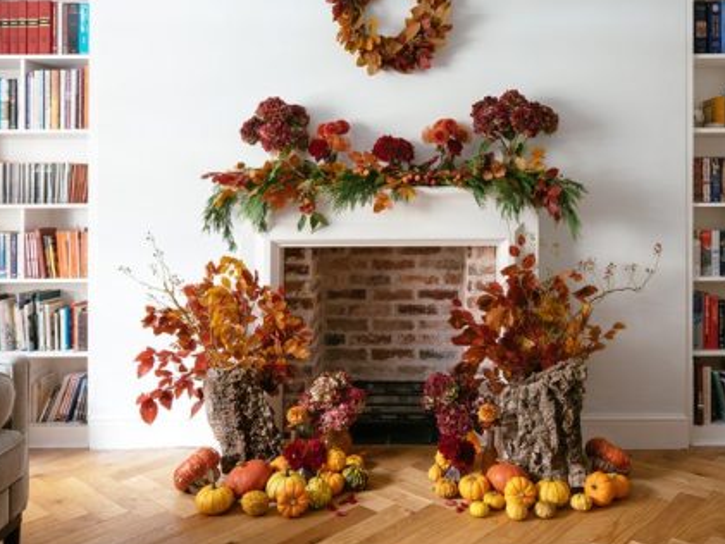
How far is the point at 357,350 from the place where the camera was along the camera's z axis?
3.48 meters

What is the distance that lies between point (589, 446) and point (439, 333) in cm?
88

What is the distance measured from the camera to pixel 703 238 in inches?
121

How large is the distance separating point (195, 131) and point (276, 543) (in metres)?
1.72

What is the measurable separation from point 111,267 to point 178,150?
60cm

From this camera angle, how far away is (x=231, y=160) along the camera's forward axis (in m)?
3.04

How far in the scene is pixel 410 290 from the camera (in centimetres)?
341

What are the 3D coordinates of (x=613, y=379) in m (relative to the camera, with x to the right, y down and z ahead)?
(1.13, 0.48, 3.13)

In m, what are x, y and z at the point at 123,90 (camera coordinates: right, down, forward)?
(-1.07, -0.82, 3.02)

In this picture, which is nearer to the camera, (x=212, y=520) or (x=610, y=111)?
(x=212, y=520)

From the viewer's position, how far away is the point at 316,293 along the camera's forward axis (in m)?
3.20

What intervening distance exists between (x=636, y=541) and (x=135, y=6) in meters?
2.88

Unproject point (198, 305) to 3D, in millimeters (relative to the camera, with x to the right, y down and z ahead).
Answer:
(-647, 126, 2759)

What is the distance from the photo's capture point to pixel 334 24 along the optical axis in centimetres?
296

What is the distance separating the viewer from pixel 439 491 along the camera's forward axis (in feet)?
8.59

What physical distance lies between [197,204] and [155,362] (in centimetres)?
70

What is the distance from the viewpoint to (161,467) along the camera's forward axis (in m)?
2.97

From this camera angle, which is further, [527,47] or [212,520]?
[527,47]

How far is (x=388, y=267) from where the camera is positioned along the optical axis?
11.2 feet

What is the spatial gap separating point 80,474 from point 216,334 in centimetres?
84
